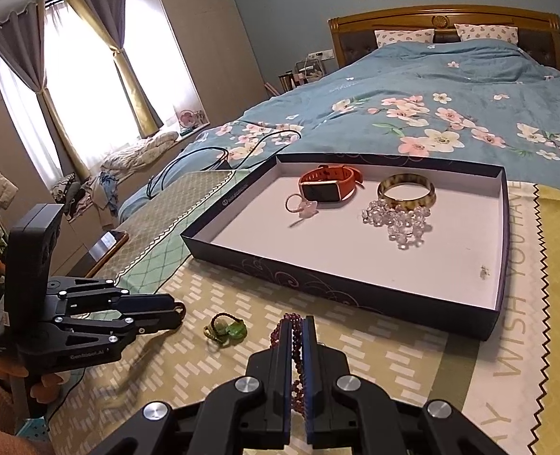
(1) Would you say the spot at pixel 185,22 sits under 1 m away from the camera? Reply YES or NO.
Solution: NO
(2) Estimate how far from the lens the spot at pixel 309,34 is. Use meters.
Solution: 2.225 m
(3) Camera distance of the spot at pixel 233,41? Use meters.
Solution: 2.457 m
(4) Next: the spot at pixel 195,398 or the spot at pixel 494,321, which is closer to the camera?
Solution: the spot at pixel 494,321
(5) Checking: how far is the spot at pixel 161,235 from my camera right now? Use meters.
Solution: 0.396 m
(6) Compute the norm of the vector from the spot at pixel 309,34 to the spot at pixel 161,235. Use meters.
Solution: 2.574 m
